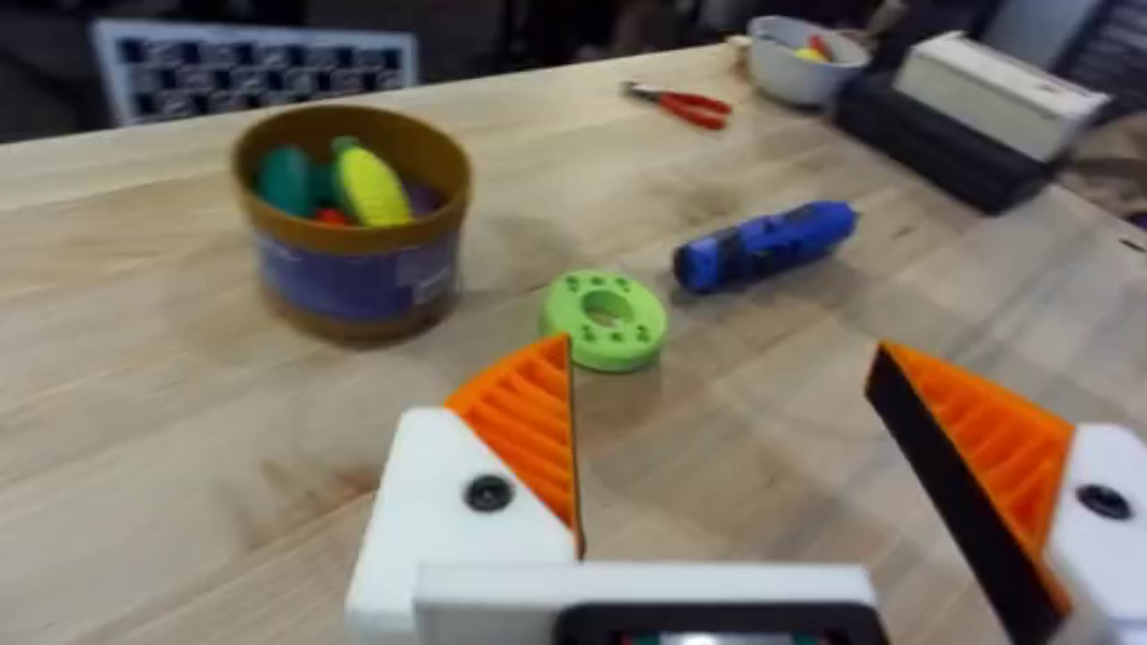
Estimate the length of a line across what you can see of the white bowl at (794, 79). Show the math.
Real span ≈ 12.2 cm
Opposite edges: (751, 46), (846, 78)
Span in pixels = √((846 - 751)² + (78 - 46)²) = 100 px
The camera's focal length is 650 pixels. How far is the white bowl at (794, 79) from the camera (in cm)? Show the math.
Distance = focal length × real span / span in pixels = 650 × 12.2 / 100 = 79.3 cm
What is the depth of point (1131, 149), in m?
1.297
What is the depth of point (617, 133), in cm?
69.8
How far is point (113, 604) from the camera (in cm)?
28.7
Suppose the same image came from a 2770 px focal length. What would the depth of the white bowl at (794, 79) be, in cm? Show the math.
Distance = focal length × real span / span in pixels = 2770 × 12.2 / 100 = 337.9 cm
